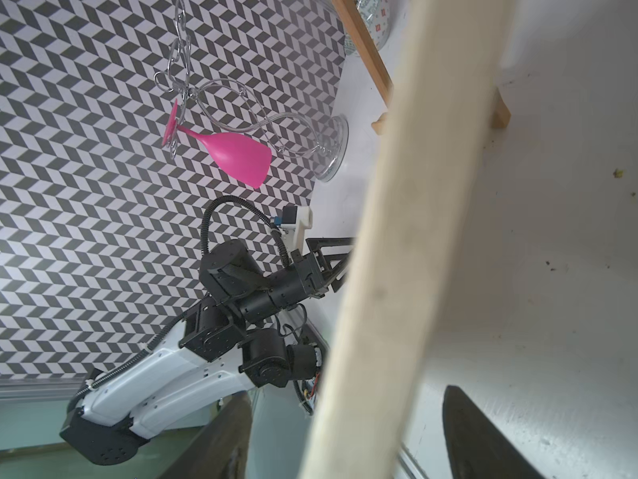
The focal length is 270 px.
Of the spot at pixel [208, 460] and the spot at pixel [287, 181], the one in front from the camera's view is the spot at pixel [208, 460].
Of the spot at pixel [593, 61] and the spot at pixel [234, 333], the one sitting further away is the spot at pixel [234, 333].
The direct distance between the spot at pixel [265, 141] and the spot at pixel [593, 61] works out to 598mm.
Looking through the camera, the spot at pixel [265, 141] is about 689mm away.
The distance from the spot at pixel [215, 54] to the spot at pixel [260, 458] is 857mm.
